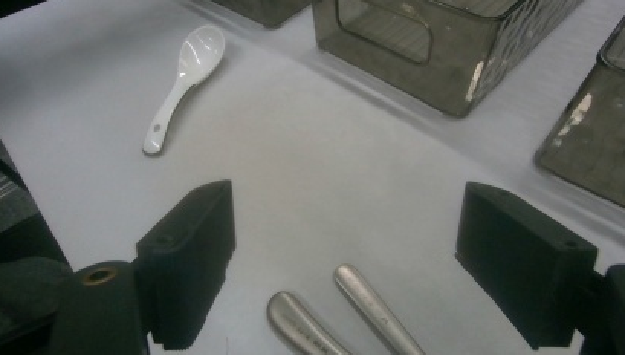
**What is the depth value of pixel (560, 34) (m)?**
0.281 m.

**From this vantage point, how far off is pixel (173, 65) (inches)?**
12.3 in.

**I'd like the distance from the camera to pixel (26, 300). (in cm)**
25.6 cm.

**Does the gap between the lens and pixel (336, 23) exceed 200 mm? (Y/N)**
Y.

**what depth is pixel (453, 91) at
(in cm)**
22.2 cm.

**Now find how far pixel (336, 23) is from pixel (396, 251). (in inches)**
7.2 in.

